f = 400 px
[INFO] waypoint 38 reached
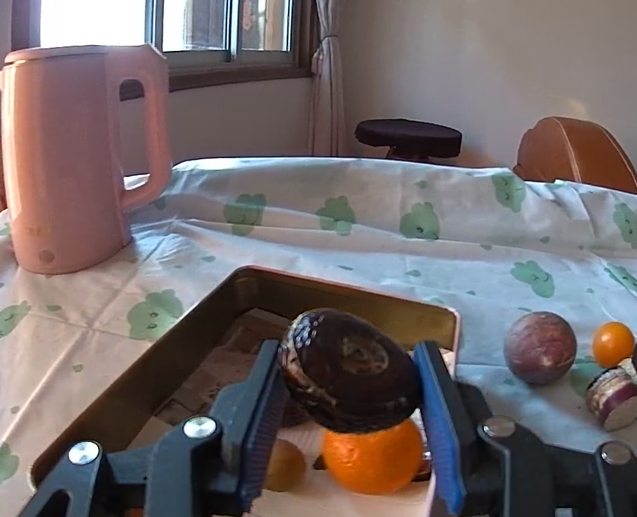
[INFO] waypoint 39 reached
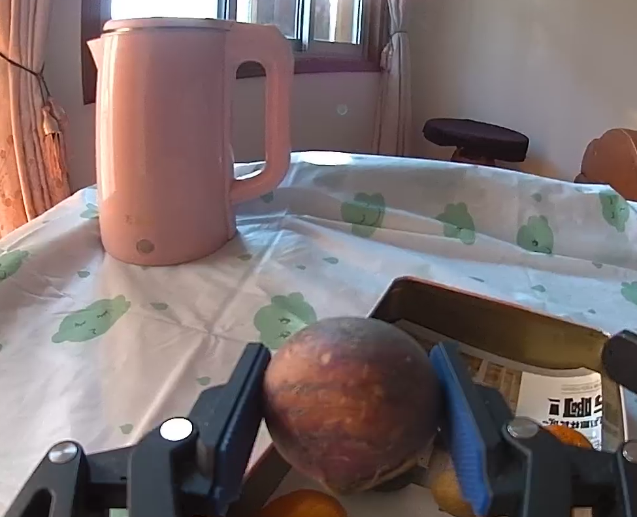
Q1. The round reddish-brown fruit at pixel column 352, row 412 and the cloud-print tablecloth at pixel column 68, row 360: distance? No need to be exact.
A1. Roughly 0.23 m.

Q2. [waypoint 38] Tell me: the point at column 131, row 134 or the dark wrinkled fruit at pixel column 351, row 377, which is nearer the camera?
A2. the dark wrinkled fruit at pixel column 351, row 377

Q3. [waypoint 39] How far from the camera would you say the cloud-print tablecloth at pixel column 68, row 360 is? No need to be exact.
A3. It's about 0.23 m away.

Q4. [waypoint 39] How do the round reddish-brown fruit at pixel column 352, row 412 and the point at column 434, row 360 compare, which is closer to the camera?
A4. Pretty sure it's the round reddish-brown fruit at pixel column 352, row 412.

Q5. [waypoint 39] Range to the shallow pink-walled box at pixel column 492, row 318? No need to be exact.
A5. It's roughly 0.23 m from the lens.

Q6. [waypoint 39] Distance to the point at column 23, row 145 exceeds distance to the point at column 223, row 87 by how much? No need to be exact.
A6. It's 0.33 m farther away.

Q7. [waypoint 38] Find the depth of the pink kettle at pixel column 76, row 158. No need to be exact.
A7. The pink kettle at pixel column 76, row 158 sits about 0.31 m away.

